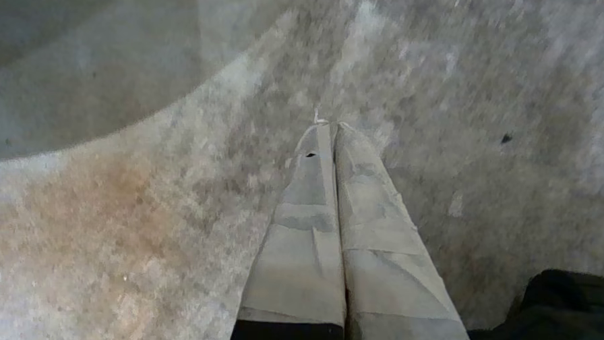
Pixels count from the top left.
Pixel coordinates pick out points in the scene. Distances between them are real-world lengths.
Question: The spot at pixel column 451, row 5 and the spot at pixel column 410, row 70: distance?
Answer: 0.096 m or so.

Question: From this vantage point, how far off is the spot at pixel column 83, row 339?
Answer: It's about 0.571 m away.

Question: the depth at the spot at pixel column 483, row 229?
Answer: Somewhere near 0.572 m.

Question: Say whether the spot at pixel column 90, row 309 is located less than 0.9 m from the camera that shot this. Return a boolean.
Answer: true

